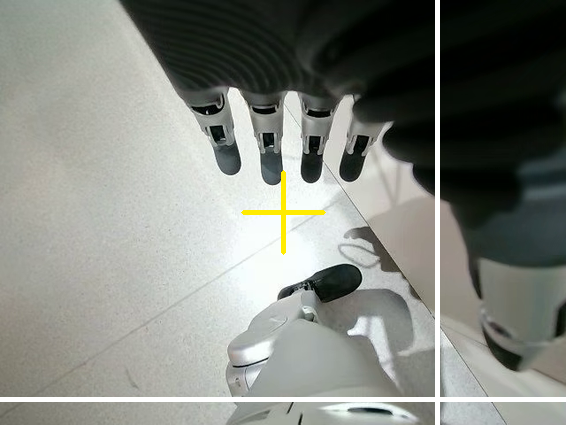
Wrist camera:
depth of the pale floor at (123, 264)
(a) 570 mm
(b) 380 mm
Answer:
(a) 570 mm
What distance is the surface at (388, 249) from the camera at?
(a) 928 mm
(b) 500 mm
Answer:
(b) 500 mm
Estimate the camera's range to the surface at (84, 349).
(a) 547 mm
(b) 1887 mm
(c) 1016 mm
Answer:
(a) 547 mm
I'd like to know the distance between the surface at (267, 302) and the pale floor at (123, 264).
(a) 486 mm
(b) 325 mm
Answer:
(b) 325 mm
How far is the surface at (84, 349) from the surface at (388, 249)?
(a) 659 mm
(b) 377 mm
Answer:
(a) 659 mm
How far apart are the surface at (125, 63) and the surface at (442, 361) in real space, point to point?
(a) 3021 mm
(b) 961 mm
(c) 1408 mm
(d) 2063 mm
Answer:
(b) 961 mm
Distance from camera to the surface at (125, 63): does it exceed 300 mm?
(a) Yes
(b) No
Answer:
(a) Yes
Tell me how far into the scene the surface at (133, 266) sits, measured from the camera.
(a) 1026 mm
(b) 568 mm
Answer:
(b) 568 mm
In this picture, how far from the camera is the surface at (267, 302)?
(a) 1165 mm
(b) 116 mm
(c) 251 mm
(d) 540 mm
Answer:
(d) 540 mm
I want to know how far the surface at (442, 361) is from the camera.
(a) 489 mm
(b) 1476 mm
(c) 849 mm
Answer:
(a) 489 mm
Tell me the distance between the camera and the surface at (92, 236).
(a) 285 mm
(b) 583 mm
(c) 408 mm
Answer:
(b) 583 mm
